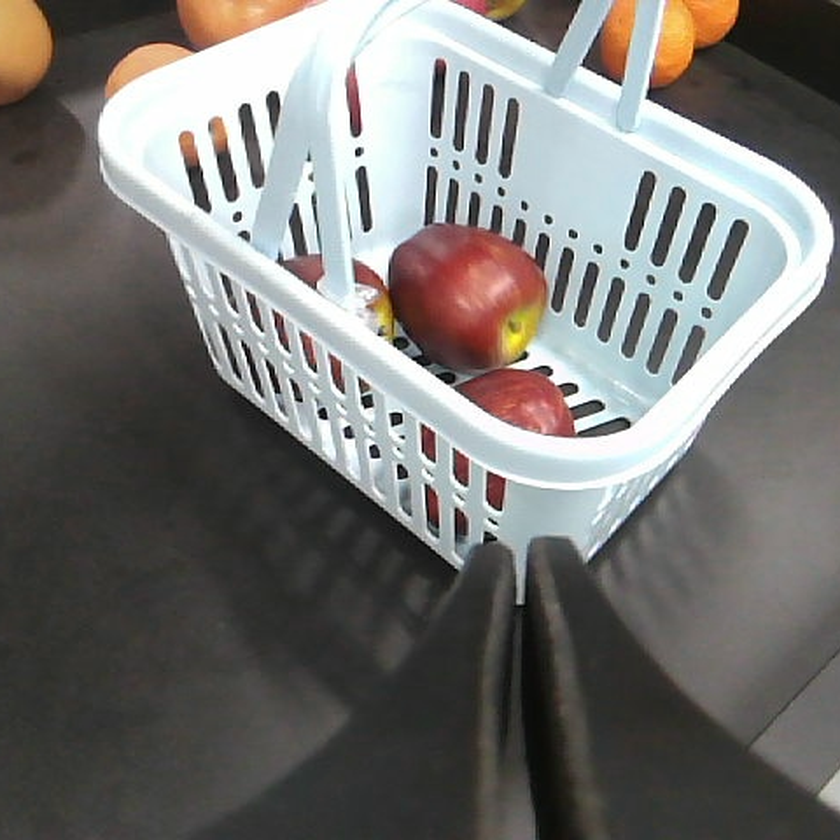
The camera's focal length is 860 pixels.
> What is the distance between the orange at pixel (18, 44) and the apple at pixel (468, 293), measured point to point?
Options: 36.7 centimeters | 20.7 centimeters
36.7 centimeters
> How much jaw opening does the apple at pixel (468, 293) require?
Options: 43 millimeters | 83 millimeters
83 millimeters
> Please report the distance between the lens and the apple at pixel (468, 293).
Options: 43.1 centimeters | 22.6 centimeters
43.1 centimeters
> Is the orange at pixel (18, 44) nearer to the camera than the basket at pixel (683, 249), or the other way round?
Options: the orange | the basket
the basket
